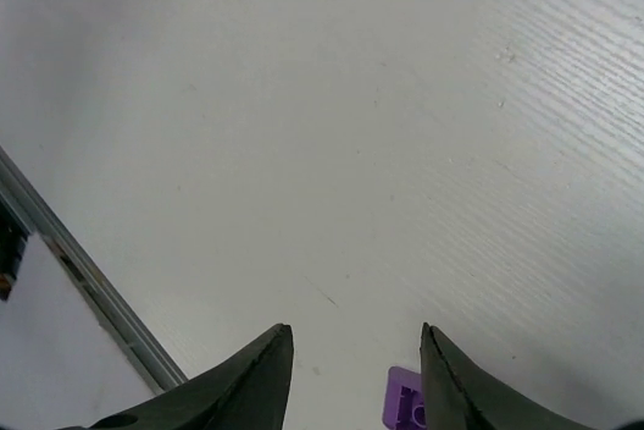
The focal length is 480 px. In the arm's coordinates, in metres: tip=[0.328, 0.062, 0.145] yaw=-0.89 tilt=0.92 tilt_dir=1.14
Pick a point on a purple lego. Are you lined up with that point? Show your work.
Purple lego: at (404, 403)
Where the gripper would land if lowered straight down: (486, 294)
Offset right in the image ~ -0.040 m
Offset up in the image ~ -0.064 m
Image right, in the arm's axes = (cos(yaw), sin(yaw)) = (cos(-0.89), sin(-0.89)) = (0.629, -0.777)
Image up, in the arm's axes = (-sin(yaw), cos(yaw)) = (0.777, 0.629)
Move = offset right * image right + offset up * image up = -0.040 * (0.629, -0.777) + (-0.064) * (0.777, 0.629) = (-0.075, -0.009) m
New position = tip + move = (0.328, 0.062) + (-0.075, -0.009) = (0.253, 0.053) m
Distance to move = sqrt((-0.075)**2 + (-0.009)**2) = 0.076 m
Lined up (within 0.02 m)? 0.076 >= 0.02, so no
